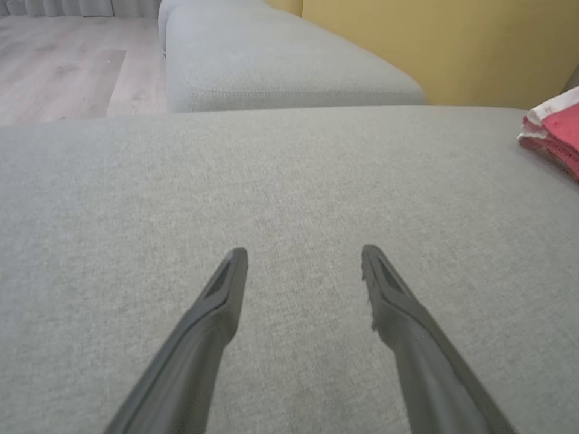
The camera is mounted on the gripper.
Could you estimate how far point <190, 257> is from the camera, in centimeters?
It's roughly 16.7 cm from the lens.
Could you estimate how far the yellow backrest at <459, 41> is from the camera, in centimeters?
It's roughly 63.3 cm from the lens.
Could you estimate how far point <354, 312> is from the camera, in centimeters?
It's roughly 14.9 cm from the lens.
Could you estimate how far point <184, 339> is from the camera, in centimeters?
It's roughly 6.7 cm from the lens.
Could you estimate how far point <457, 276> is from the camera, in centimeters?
It's roughly 17.2 cm from the lens.
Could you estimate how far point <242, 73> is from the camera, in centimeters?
It's roughly 56.8 cm from the lens.
